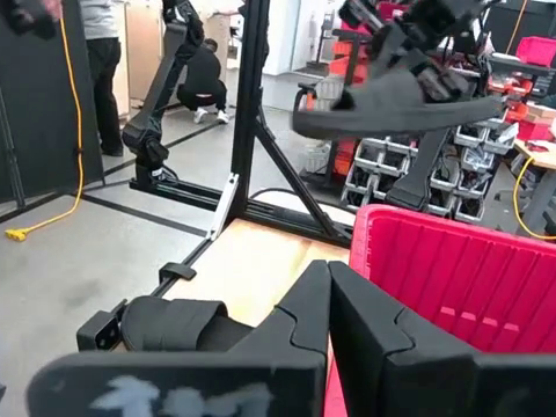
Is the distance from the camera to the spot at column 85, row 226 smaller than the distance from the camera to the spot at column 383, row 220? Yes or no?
no
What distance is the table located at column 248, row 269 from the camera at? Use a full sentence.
The camera sees the table located at column 248, row 269 at a depth of 0.70 m.
